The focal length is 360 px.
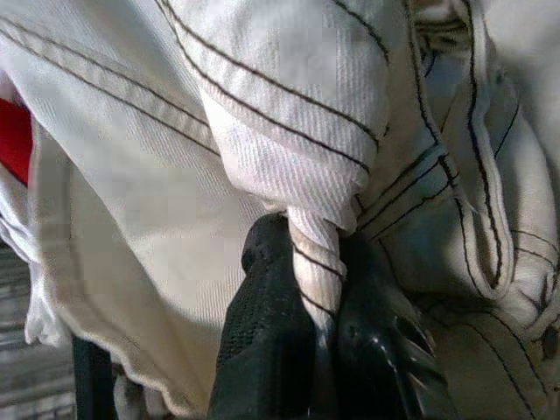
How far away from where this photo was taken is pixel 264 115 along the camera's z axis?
0.205 ft

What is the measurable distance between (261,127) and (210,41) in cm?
1.8

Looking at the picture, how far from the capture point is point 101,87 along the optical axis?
0.097 meters

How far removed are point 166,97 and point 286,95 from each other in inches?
1.93

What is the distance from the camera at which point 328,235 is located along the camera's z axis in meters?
0.062

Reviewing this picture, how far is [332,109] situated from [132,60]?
0.066 meters

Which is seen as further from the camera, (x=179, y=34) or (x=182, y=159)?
(x=182, y=159)

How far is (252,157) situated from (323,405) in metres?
0.045

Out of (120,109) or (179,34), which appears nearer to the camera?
(179,34)

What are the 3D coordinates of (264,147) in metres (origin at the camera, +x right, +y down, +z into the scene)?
(-0.003, -0.012, 0.064)

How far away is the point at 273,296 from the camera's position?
0.061m

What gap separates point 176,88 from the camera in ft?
0.309

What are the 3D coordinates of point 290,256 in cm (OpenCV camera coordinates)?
(0.2, 0.8, 6.6)

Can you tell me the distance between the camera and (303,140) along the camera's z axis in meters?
0.062

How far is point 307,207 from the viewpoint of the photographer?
65mm

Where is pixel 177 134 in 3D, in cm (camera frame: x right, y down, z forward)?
(-3.0, -2.3, 10.0)

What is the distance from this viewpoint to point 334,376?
0.196ft

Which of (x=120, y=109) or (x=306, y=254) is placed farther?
(x=120, y=109)

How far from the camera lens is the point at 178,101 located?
0.096 metres
